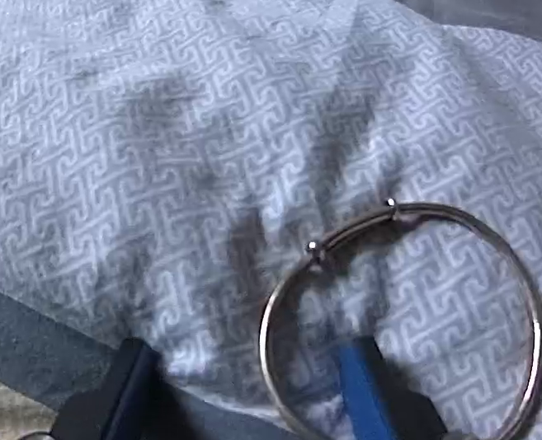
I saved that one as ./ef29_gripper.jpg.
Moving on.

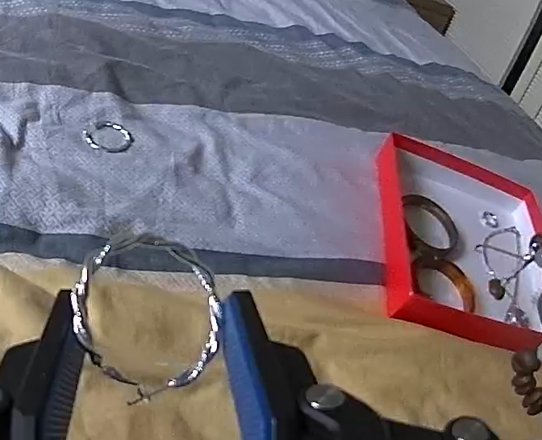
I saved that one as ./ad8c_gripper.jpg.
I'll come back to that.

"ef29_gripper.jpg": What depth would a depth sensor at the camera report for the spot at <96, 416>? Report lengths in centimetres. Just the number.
8.1
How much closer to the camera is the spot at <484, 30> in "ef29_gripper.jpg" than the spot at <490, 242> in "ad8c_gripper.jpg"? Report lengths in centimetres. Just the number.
31.9
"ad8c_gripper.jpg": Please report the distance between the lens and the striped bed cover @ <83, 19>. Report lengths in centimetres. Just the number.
53.5
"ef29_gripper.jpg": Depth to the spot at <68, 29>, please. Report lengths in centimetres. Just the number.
17.1
